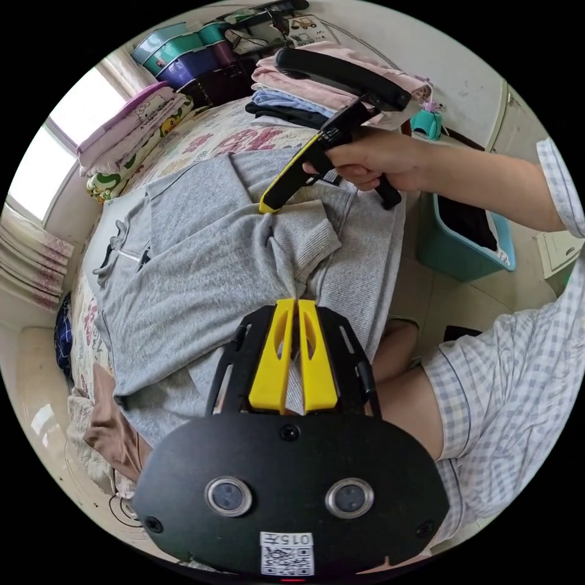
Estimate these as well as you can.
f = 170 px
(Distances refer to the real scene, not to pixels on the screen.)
The direct distance between point 186,301 and point 242,219 works out to 0.146 metres.
The nearer to the camera, of point 242,219 and point 161,183, is point 242,219.
Depth comparison of point 190,214 and point 265,244: the farther is point 190,214.
Point 181,410 appears at a camera distance of 0.221 metres.
